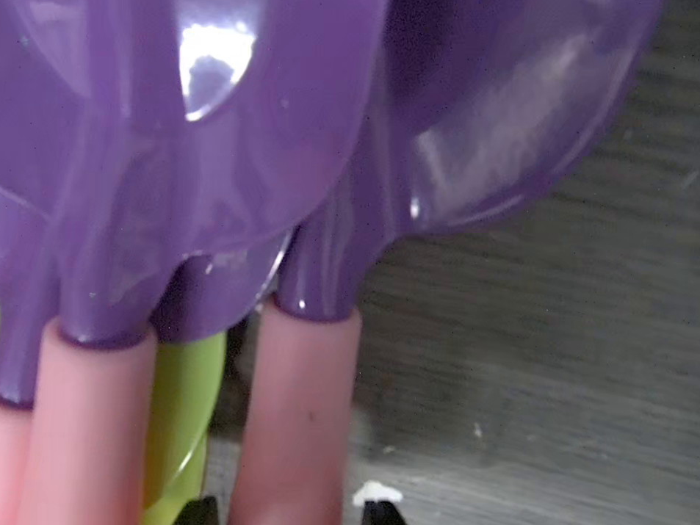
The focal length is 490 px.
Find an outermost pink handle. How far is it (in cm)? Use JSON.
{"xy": [287, 500], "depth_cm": 8.0}
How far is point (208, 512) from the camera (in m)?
0.088
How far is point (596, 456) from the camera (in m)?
0.098
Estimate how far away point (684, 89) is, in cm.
7.2
